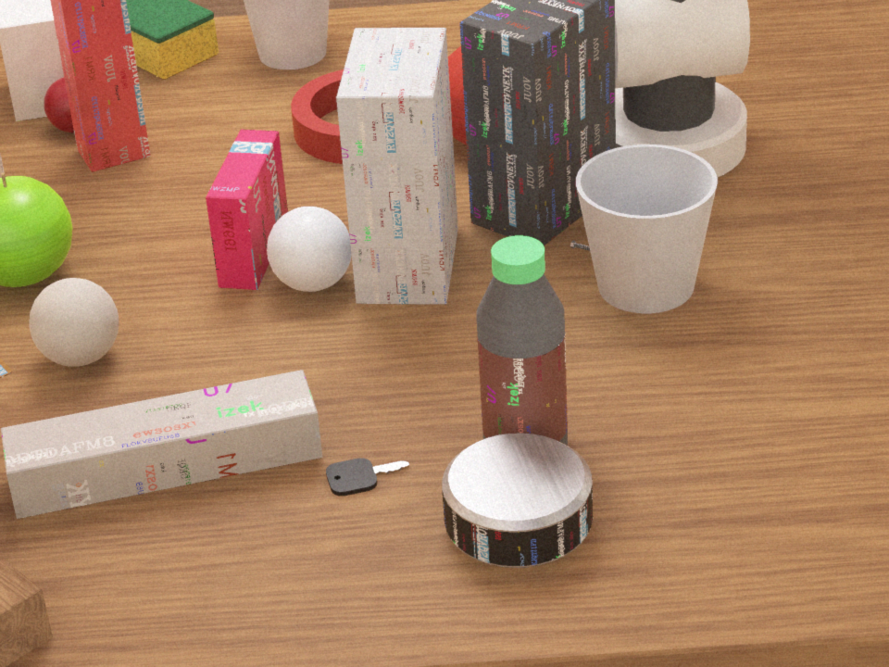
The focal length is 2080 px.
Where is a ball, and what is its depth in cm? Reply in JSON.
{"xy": [309, 248], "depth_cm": 135.7}
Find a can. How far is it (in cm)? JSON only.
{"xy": [518, 500], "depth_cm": 115.3}
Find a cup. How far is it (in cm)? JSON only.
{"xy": [646, 245], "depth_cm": 131.1}
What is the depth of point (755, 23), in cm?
167.2
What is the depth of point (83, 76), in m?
1.493
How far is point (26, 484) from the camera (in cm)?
120.5
